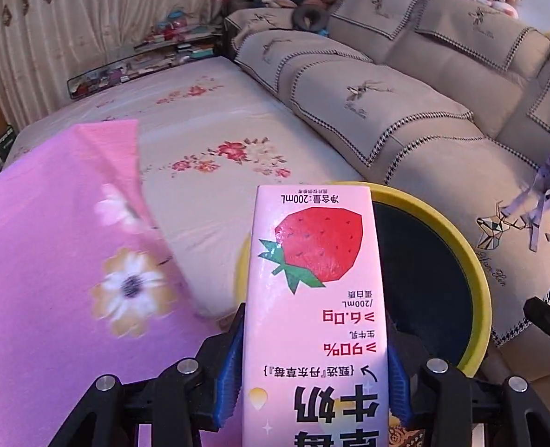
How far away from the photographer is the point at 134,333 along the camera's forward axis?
0.146 meters

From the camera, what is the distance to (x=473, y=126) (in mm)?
895

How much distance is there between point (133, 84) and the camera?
1676 mm

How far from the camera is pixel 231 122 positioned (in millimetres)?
1259

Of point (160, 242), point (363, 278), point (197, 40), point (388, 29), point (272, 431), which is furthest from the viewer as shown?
point (197, 40)

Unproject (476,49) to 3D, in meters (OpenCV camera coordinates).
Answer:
(0.839, -0.788, 0.838)

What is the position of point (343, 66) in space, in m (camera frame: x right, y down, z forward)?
(0.272, -0.677, 1.064)

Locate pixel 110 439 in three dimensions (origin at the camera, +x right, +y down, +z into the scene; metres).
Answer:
(-0.040, 0.048, 0.043)

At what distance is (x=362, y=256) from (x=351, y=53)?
1.581 m

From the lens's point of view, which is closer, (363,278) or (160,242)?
(363,278)

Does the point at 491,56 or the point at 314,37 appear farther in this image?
the point at 314,37

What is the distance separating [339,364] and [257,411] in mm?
29

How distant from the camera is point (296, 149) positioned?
111.6 centimetres

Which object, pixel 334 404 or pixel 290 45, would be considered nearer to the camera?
pixel 334 404

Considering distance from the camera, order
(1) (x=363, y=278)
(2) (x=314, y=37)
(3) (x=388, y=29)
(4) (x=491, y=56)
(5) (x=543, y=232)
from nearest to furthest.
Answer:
1. (1) (x=363, y=278)
2. (5) (x=543, y=232)
3. (4) (x=491, y=56)
4. (3) (x=388, y=29)
5. (2) (x=314, y=37)

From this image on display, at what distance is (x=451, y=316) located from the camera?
0.238 meters

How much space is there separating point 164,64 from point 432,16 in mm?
1798

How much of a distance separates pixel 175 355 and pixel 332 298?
0.336 ft

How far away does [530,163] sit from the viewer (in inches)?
29.16

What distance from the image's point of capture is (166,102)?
142.9 centimetres

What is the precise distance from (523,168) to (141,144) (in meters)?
1.538

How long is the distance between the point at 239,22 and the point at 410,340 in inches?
79.32

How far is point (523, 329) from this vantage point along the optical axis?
45.0cm
